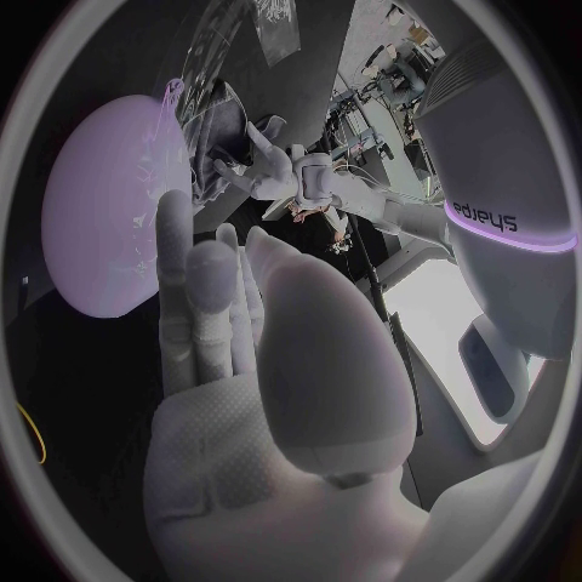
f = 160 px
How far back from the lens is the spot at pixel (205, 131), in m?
roughly 0.199 metres
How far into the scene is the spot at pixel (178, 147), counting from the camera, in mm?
roughly 92 millimetres
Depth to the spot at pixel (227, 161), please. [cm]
roughly 31.8 centimetres
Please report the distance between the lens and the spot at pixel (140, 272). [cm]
roughly 9.8 centimetres
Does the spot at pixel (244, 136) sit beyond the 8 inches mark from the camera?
yep
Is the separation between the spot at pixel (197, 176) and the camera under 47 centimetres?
yep
